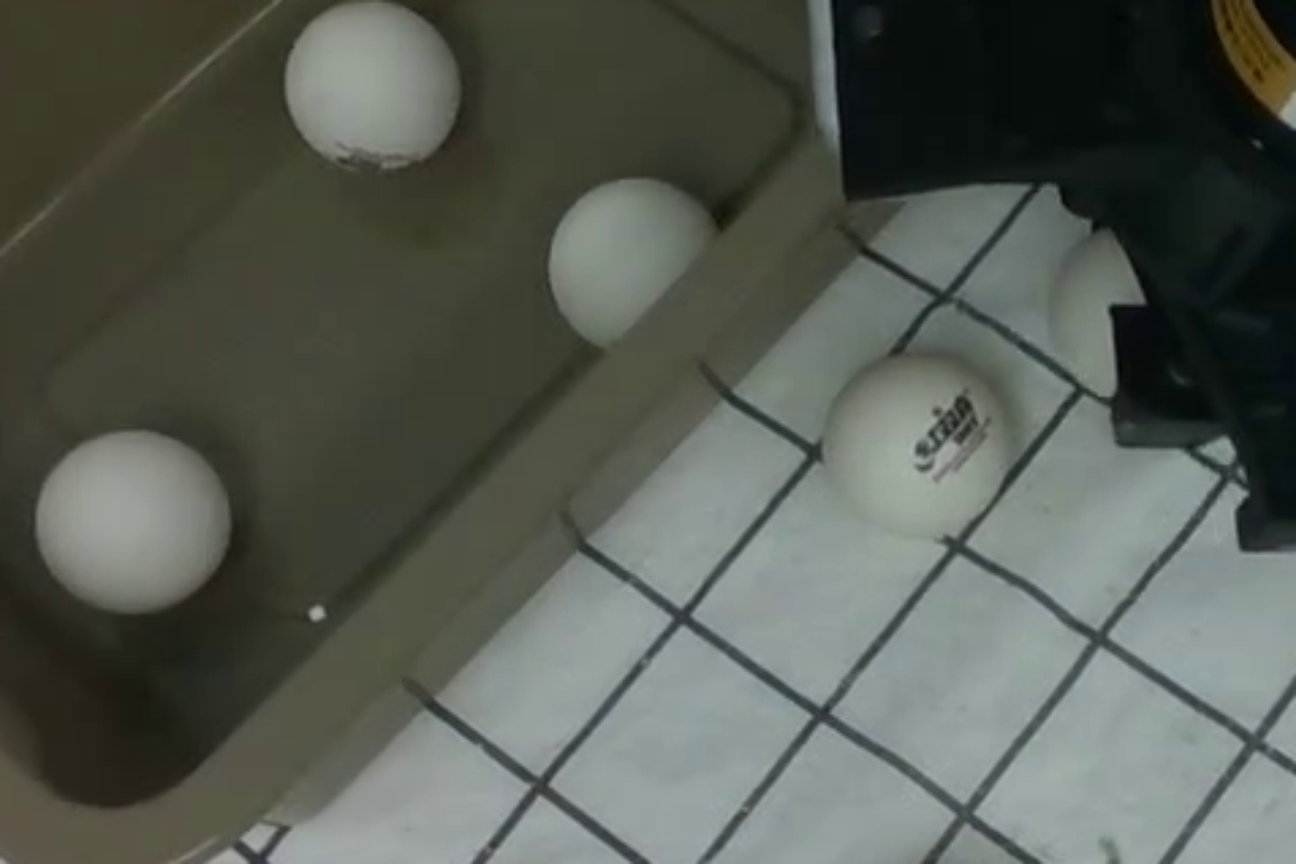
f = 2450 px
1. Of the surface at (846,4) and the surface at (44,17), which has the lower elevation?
The surface at (44,17).
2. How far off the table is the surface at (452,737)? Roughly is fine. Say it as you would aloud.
Zero centimetres.
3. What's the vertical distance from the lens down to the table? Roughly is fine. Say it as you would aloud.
Forty-nine centimetres.
